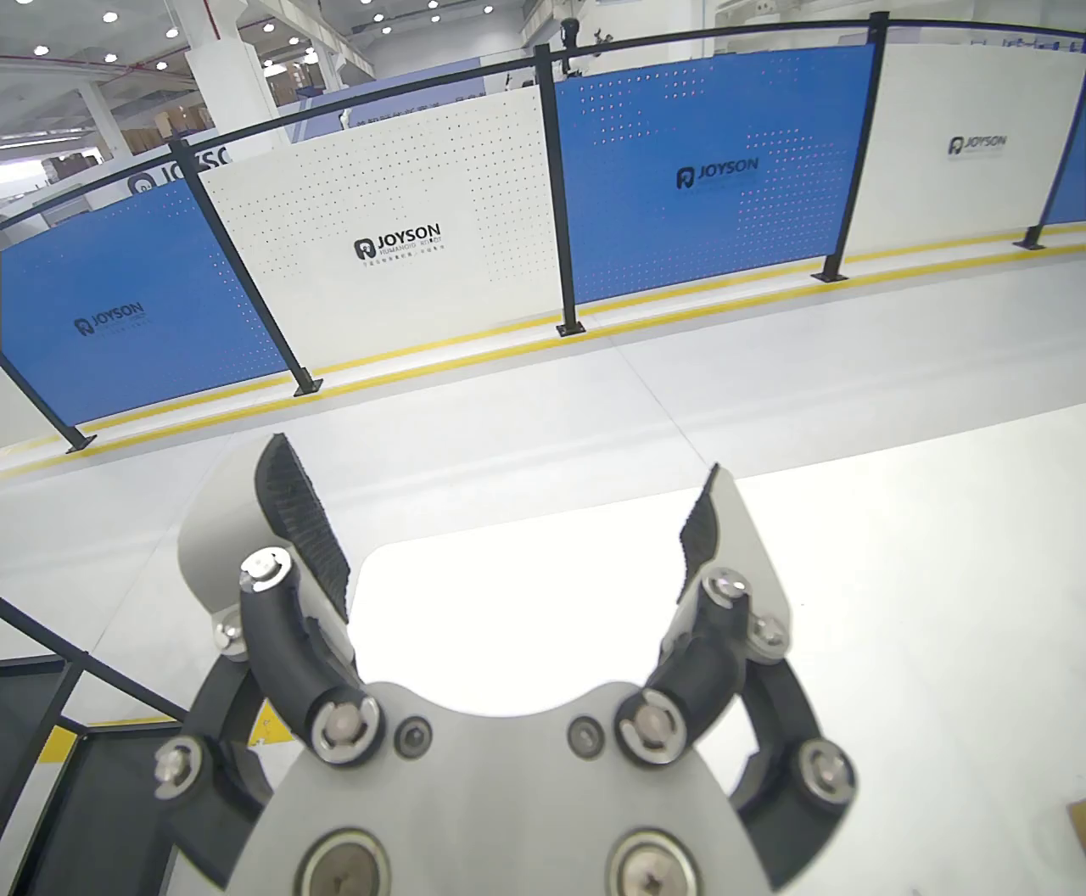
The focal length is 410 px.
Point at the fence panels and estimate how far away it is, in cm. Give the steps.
Position in the image: (705, 228)
Edges: (708, 59), (737, 271)
Apparent size = √((737 - 708)² + (271 - 59)²) = 214 px
Actual size ≈ 91.4 cm
Depth = focal length × actual size / apparent size = 410 × 91.4 / 214 = 175.1 cm
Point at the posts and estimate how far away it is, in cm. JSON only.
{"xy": [556, 214], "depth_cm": 180.3}
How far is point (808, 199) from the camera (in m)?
1.870
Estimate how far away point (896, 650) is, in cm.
30.6
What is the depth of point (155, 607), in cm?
124.8
